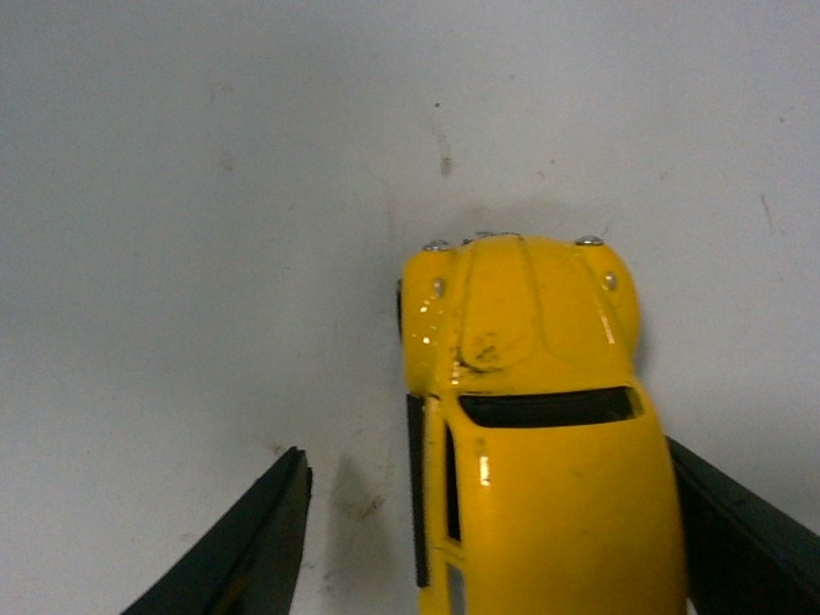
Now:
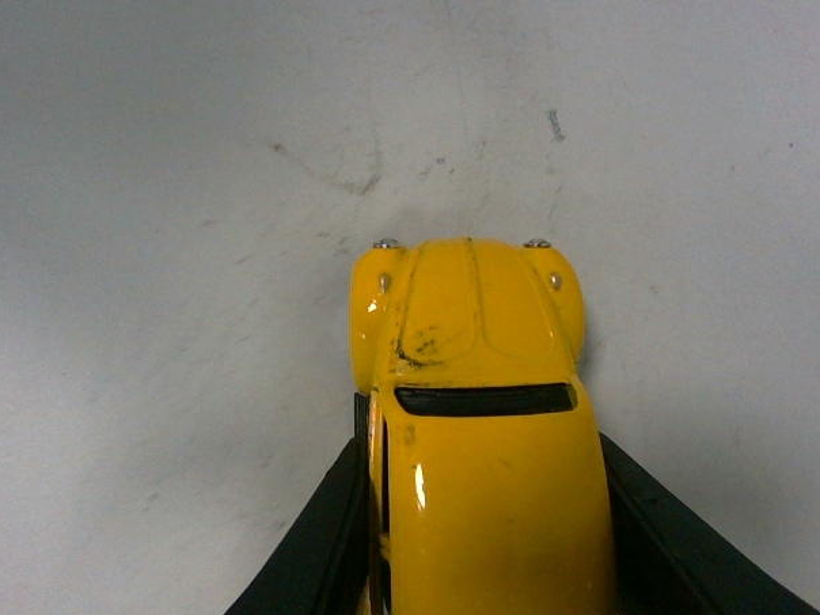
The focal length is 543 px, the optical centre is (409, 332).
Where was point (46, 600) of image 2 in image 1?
out of view
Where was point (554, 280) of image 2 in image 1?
moved
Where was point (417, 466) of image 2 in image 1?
moved
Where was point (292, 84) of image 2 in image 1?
[287, 412]
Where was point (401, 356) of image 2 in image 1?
moved
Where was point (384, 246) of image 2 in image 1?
moved
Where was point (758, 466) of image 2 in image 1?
out of view
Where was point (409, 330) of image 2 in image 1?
moved
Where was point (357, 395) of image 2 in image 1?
on the gripper
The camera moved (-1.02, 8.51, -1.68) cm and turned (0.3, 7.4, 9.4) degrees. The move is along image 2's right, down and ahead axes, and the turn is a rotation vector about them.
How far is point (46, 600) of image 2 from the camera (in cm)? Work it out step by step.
Same point in image 1: out of view, so can't triangulate
Estimated depth ≈ 9.8 cm
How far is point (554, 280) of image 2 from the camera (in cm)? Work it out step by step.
Same point in image 1: it moved, so can't triangulate
Estimated depth ≈ 10.4 cm
